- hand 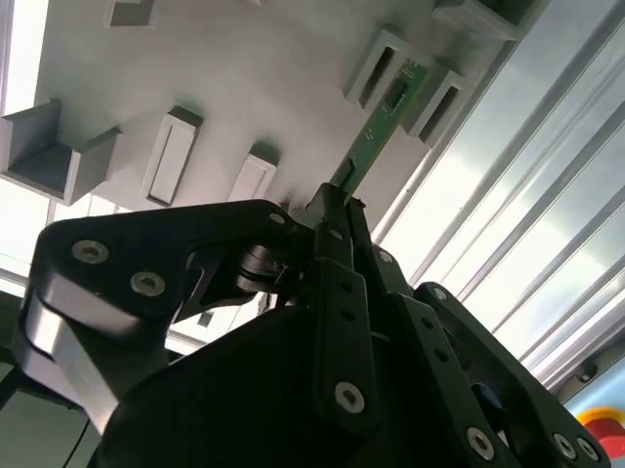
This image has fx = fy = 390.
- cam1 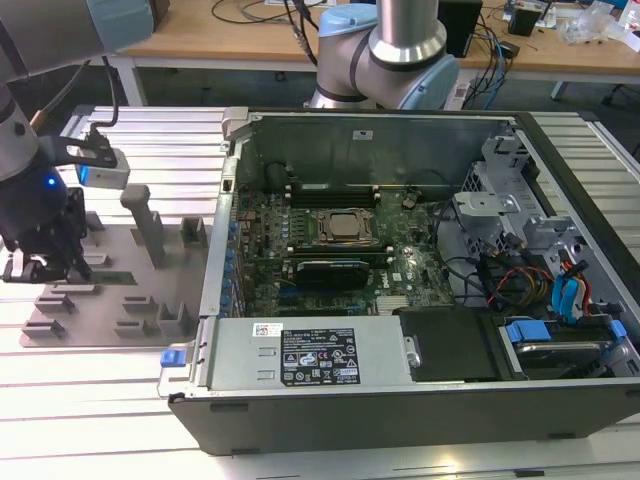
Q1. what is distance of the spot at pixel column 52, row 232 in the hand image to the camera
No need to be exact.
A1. Somewhere near 0.07 meters.

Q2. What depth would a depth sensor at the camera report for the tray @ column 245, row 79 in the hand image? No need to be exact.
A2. Roughly 0.20 meters from the viewpoint.

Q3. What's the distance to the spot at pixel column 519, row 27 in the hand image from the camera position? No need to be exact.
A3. Looks like 0.16 meters.

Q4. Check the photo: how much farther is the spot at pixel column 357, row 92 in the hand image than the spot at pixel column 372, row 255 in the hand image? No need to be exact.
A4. About 0.06 meters.

